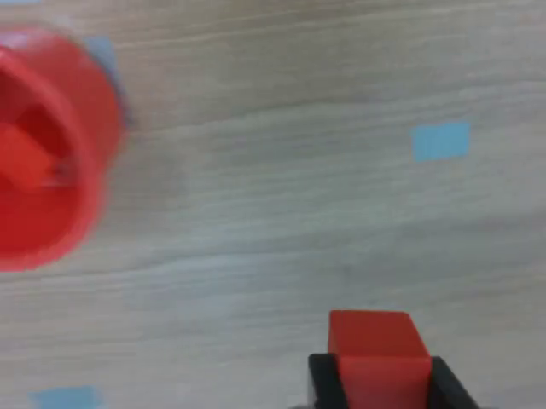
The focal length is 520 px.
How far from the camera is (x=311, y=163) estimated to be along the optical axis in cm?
27.1

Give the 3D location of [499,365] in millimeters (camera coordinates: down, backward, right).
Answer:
(102, -336, 145)

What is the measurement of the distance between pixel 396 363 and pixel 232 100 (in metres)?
0.159

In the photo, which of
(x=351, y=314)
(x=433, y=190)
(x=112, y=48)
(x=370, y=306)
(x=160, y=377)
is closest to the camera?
(x=351, y=314)

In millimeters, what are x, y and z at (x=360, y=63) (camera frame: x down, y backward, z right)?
(-67, -247, 42)

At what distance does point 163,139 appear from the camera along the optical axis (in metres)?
0.265

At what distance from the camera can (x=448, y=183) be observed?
0.907 ft

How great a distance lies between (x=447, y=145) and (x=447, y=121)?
1.3 centimetres

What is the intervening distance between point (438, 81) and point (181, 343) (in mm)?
215

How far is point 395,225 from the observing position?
0.288 metres

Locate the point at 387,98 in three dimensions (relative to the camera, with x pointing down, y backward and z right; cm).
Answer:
(-5.3, -25.5, 5.6)

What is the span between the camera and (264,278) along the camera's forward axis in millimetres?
306

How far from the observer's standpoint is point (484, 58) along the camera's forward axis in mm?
246

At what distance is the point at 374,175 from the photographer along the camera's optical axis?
0.274 m

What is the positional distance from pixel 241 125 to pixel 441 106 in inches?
3.90

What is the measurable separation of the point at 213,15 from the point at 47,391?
0.266m

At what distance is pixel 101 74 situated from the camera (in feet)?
0.793

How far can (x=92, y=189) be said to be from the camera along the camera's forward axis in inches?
7.73

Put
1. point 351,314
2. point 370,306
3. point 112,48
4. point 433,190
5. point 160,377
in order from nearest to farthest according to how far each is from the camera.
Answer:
point 351,314 → point 112,48 → point 433,190 → point 370,306 → point 160,377

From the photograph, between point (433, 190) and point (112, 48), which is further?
point (433, 190)

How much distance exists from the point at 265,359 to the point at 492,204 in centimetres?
16.6

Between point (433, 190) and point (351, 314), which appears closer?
point (351, 314)

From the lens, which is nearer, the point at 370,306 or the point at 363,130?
the point at 363,130
